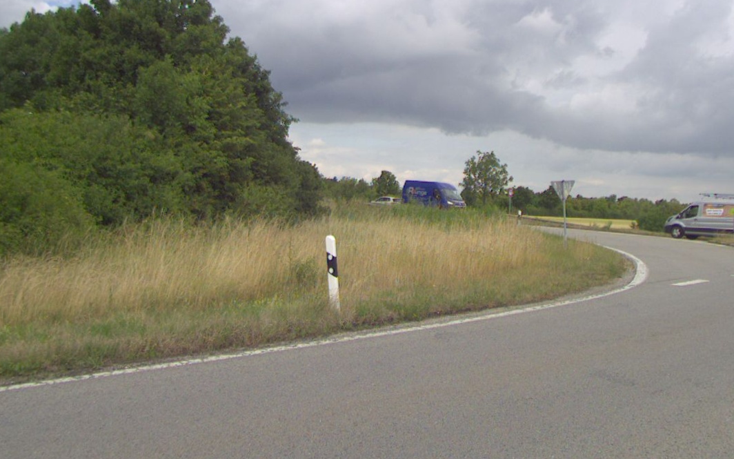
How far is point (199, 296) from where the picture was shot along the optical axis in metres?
8.95

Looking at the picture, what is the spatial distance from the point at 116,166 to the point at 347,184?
26466mm

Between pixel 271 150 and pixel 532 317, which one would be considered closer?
pixel 532 317

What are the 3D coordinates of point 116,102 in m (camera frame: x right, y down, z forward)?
(-8.69, -4.22, 22.89)

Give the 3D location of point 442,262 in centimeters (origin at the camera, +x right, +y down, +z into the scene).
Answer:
(161, 69, 1486)

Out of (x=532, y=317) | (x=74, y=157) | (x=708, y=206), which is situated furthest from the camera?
(x=708, y=206)

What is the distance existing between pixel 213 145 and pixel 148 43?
22.3 ft

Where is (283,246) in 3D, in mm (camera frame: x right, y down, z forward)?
(-1408, 273, 11269)

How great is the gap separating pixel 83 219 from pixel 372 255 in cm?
740

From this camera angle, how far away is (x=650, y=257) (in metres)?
18.6

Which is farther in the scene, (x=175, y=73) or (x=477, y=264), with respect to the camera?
(x=175, y=73)

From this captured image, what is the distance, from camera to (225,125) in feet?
81.7

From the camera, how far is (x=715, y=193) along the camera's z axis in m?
39.9

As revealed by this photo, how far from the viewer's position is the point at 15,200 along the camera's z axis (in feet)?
47.5

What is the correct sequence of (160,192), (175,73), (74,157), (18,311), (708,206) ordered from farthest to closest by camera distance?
(708,206) > (175,73) > (160,192) > (74,157) > (18,311)

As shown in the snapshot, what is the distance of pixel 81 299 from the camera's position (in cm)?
828

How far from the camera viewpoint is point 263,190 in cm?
2171

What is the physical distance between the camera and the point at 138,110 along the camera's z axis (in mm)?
22572

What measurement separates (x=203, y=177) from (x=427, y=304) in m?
14.6

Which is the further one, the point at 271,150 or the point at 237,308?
the point at 271,150

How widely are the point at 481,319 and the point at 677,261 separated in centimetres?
1108

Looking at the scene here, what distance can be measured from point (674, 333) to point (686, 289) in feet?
16.0

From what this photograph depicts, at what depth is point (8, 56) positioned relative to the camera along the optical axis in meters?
28.8
